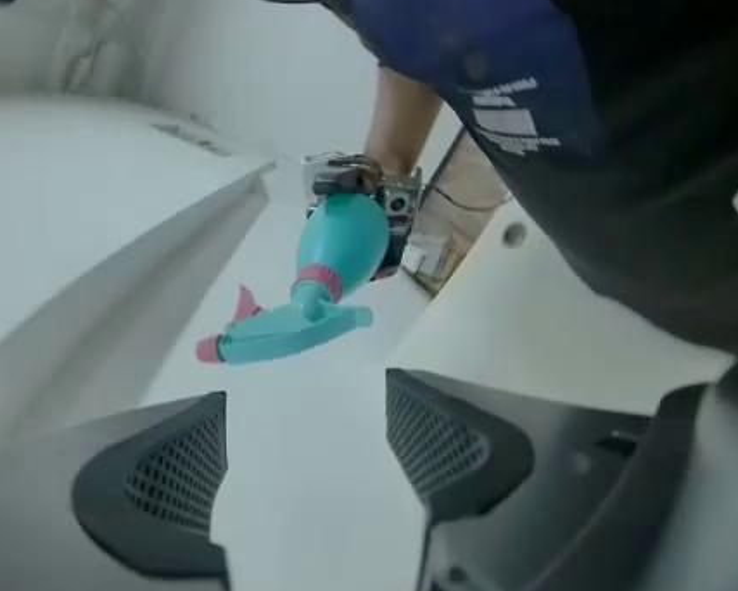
Operator: Less than 20 inches from the camera: is that where the spot at (201, 194) is?
Robot: No
Operator: How far is the spot at (322, 42) from me, looking through this camera? Tell me briefly.
Robot: Looks like 59.7 inches.
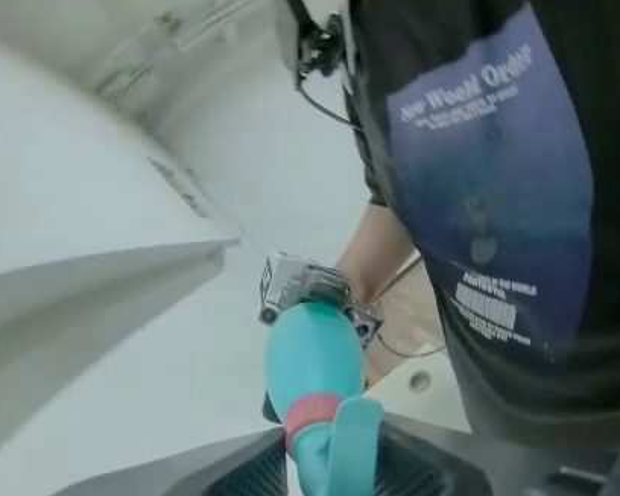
Operator: Less than 68 inches from the camera: is that where the spot at (139, 212) is?
Robot: Yes
Operator: How far is the spot at (259, 268) from me, looking through this camera? Tell me briefly.
Robot: Looks like 82.8 inches.
